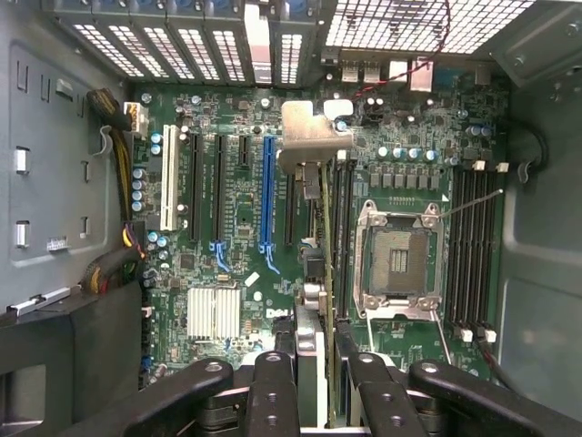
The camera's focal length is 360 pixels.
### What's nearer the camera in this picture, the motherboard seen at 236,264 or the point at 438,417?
Going with the point at 438,417.

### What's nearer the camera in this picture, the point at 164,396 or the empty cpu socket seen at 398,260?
Going with the point at 164,396.

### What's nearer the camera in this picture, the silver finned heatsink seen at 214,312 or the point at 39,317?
Going with the point at 39,317.

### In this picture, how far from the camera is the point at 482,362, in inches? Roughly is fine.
12 inches.

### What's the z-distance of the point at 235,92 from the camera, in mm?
Estimated at 302 millimetres.

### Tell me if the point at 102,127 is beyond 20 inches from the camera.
No

